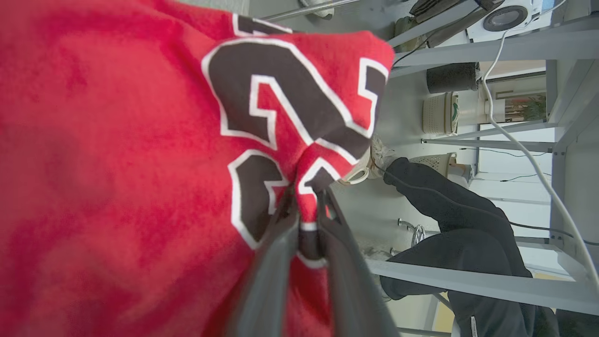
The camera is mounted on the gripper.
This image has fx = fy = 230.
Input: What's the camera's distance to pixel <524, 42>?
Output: 43.5cm
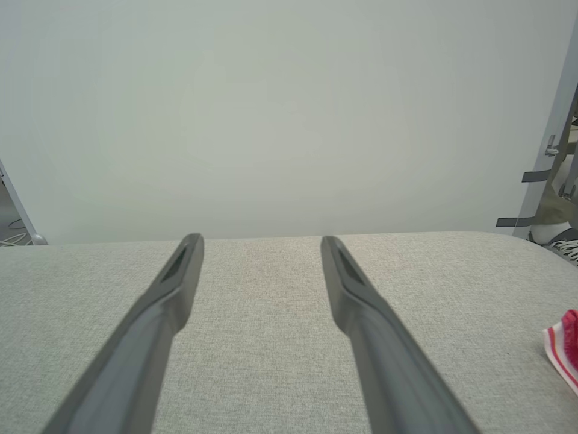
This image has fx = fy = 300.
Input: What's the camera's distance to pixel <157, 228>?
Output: 70.5cm
